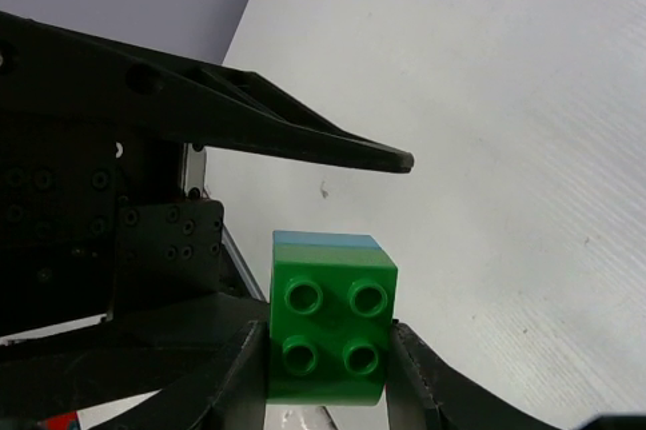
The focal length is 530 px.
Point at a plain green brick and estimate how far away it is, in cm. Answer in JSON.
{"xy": [329, 327], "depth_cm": 13.4}
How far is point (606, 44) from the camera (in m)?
0.310
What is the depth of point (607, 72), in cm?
30.8
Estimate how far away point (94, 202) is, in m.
0.159
